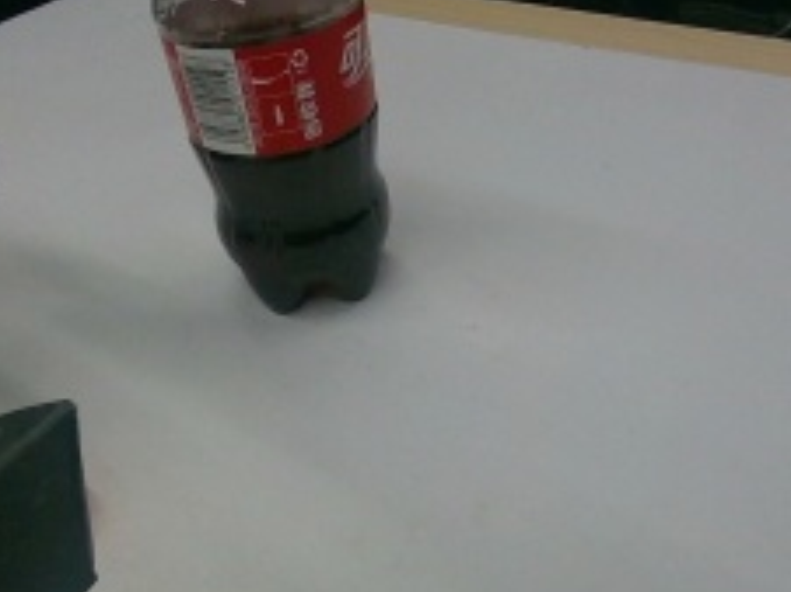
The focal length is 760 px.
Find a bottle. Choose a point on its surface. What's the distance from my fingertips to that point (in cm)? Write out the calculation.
Where the fingertips would meet: pixel (443, 422), depth: about 11.2 cm
Bottle: pixel (257, 19), depth: about 21.0 cm
Forward = object depth - fingertip depth = 21.0 - 11.2 = 9.8 cm
Right of the fingertips: about -4.4 cm
Down from the fingertips: about -10.6 cm
Total distance = sqrt(forward^2 + right^2 + down^2) = sqrt(9.8^2 + (-4.4)^2 + (-10.6)^2) = 15.1 cm
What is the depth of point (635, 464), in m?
0.219
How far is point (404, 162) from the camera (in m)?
0.360
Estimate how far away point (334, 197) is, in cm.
24.7
